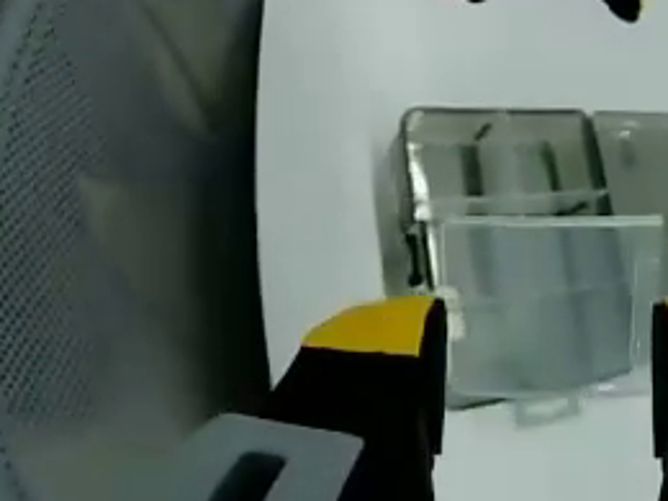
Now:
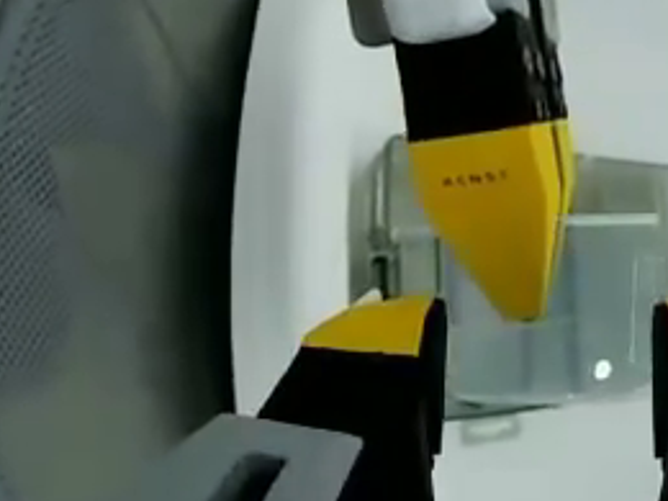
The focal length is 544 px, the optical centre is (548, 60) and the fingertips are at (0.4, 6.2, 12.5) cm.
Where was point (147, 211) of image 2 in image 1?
[168, 217]
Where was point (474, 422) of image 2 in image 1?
[526, 403]
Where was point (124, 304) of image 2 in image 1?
[147, 310]
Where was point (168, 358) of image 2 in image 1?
[197, 366]
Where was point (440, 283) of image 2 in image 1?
[478, 260]
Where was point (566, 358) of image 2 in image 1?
[620, 325]
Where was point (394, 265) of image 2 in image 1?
[422, 244]
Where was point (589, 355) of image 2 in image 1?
[637, 333]
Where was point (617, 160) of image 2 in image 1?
[648, 113]
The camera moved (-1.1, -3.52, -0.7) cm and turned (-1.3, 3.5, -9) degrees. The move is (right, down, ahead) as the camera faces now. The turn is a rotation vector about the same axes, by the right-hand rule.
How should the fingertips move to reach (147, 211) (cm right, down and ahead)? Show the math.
Match in image 1: (168, 217)
Lens distortion: too large to triangulate
Estimated depth ≈ 22.1 cm
Right of the camera ≈ -21.1 cm
Down from the camera ≈ 8.0 cm
From the fingertips = (right, down, depth) − fingertips = (-21.1, 8.0, 22.1) − (0.4, 6.2, 12.5) = (-21.5, 1.8, 9.6) cm
Would the fingertips close on that exact spot? no
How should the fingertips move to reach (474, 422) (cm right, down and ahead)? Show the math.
Match in image 1: (526, 403)
Lens distortion: too large to triangulate
Estimated depth ≈ 24.5 cm
Right of the camera ≈ -4.0 cm
Down from the camera ≈ 19.6 cm
From the fingertips = (right, down, depth) − fingertips = (-4.0, 19.6, 24.5) − (0.4, 6.2, 12.5) = (-4.4, 13.4, 12.0) cm
Would the fingertips close on that exact spot? no
